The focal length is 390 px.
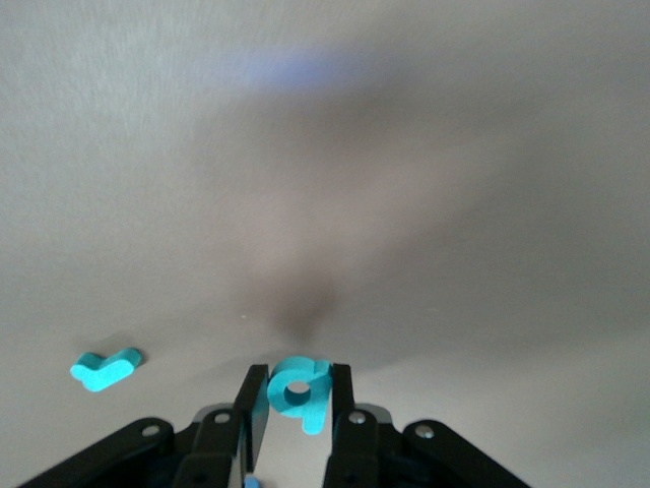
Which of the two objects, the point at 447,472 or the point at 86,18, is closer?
the point at 447,472

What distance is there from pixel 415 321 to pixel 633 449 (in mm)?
149

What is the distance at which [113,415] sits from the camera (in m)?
0.186

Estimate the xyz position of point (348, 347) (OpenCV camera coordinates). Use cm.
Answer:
(1.0, 4.5, 17.6)

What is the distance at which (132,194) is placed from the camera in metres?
0.147

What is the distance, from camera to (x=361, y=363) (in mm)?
179

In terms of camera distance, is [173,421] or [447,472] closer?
[447,472]

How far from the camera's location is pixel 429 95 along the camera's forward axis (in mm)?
137

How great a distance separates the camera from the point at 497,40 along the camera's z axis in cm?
13.1

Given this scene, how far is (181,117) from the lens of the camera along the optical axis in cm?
13.7

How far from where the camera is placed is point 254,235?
0.507ft

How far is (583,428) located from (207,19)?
0.250 meters

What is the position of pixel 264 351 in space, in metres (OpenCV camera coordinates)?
(-0.028, 0.047, 0.175)

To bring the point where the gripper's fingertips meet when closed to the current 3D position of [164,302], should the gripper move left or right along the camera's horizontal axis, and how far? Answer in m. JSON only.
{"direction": "left", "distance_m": 0.058}

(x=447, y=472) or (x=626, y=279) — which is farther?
(x=626, y=279)

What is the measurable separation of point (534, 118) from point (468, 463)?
4.58 inches

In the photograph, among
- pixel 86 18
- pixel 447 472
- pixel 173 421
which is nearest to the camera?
pixel 447 472

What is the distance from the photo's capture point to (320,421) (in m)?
0.148

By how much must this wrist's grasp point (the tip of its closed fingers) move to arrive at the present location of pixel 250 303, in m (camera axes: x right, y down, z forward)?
(-0.022, -0.035, 0.002)

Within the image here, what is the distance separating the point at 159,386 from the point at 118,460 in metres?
0.087

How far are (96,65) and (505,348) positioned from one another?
0.198 m

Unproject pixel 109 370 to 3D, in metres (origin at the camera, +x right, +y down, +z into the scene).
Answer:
(-0.093, 0.053, 0.165)

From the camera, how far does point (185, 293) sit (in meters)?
0.163

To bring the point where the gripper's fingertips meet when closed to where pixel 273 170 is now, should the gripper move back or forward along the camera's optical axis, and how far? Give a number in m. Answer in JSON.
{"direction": "back", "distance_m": 0.019}

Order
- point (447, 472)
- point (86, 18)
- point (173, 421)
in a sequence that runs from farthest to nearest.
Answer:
point (173, 421), point (86, 18), point (447, 472)

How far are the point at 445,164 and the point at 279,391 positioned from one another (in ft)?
0.340

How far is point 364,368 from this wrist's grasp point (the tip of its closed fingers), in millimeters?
32
